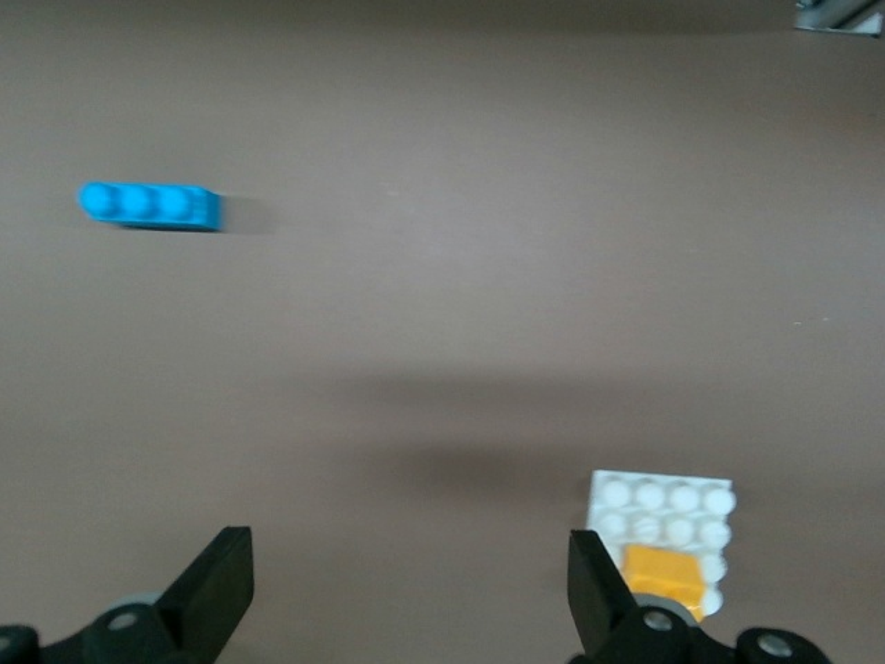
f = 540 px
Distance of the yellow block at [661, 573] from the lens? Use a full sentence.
The z-distance from the camera to the yellow block at [661, 573] is 18.1 inches.

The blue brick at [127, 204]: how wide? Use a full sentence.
The blue brick at [127, 204] is roughly 1.4 inches across.

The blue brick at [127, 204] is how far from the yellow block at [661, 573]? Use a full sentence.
Between the yellow block at [661, 573] and the blue brick at [127, 204], the distance is 21.6 inches.

